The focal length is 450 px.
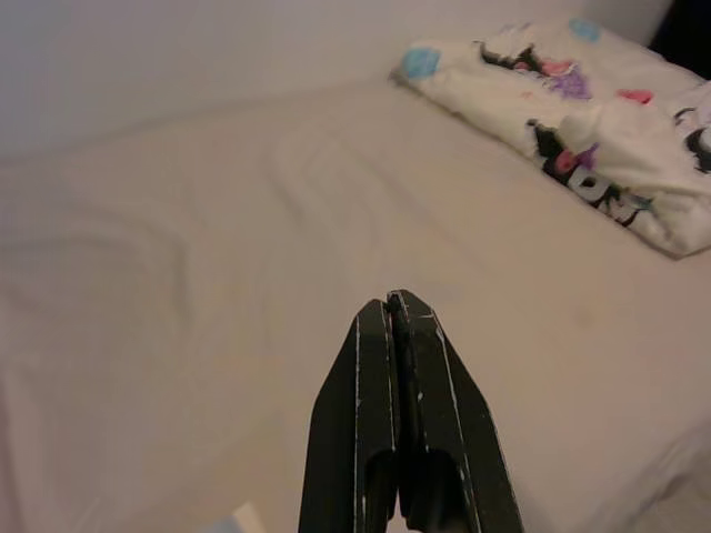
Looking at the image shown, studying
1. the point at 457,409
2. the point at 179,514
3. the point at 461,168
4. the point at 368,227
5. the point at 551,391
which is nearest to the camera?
the point at 457,409

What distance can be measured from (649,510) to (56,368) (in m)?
0.62

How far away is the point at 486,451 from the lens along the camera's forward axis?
0.221ft

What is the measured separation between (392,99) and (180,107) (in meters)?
0.42

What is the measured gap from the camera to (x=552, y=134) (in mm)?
795

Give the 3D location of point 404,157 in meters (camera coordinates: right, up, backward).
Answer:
(0.076, 0.191, -0.802)

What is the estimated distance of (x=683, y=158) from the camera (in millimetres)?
727

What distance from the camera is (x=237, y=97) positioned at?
89.8 cm

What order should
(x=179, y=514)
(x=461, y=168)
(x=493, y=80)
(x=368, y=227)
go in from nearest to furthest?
(x=179, y=514) < (x=368, y=227) < (x=461, y=168) < (x=493, y=80)

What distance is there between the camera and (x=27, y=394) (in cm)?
46.8

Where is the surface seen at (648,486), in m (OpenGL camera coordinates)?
(0.278, -0.215, -0.442)

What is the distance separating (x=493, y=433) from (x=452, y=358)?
0.048 ft

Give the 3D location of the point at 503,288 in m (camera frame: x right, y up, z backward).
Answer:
(0.179, -0.028, -0.574)

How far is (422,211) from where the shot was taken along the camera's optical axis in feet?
2.26

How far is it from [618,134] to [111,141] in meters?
0.85

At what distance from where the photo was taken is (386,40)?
99.5 centimetres

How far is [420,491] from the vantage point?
0.229 feet

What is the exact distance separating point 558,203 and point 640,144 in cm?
14.6

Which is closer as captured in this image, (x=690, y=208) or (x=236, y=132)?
(x=690, y=208)

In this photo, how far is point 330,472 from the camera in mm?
65

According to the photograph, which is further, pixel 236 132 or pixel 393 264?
pixel 236 132

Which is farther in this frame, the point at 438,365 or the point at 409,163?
the point at 409,163

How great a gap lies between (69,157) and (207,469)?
644 millimetres
